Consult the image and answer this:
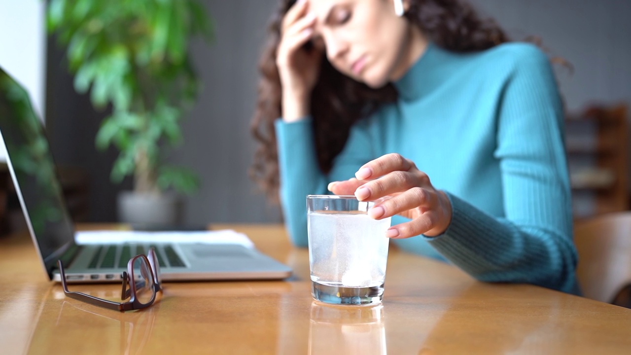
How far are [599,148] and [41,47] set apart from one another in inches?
180

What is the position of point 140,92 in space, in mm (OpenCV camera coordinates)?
(-945, -460, 3078)

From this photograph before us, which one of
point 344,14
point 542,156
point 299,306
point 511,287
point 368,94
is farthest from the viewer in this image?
point 368,94

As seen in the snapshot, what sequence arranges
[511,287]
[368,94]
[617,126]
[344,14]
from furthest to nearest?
[617,126] > [368,94] > [344,14] > [511,287]

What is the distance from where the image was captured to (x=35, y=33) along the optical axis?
9.64 feet

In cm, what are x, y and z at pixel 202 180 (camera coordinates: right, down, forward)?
(-87, 2, 439)

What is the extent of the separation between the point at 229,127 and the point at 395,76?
3192mm

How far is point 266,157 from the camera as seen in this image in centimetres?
161

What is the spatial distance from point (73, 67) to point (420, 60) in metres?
2.21

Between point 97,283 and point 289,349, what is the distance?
339mm

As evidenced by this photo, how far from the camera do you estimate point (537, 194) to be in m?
0.90

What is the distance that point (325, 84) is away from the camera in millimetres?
1511

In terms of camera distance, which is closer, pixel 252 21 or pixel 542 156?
pixel 542 156

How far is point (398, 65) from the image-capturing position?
130 centimetres

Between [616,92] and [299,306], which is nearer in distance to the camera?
[299,306]

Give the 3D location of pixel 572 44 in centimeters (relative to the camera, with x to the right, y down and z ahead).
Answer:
(237, -123, 525)

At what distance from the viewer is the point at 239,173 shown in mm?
4449

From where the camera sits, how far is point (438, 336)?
448 millimetres

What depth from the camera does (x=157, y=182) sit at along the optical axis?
380 centimetres

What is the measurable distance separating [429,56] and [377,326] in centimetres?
93

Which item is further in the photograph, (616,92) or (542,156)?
(616,92)

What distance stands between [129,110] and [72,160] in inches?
28.5

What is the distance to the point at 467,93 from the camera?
46.9 inches
